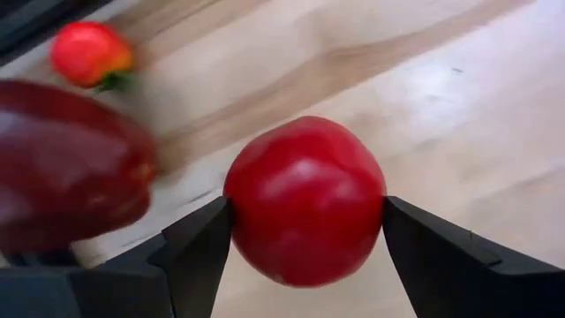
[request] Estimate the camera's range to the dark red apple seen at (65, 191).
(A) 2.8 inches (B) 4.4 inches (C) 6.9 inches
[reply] (B) 4.4 inches
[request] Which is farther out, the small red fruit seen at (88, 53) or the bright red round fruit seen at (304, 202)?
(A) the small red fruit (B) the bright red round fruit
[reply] (A) the small red fruit
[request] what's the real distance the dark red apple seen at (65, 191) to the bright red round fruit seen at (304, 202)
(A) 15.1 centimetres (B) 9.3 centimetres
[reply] (B) 9.3 centimetres
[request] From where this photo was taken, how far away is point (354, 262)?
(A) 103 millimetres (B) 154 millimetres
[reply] (A) 103 millimetres
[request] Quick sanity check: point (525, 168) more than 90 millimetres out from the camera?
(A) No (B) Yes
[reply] (B) Yes
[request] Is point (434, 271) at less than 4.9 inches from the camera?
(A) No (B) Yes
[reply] (B) Yes
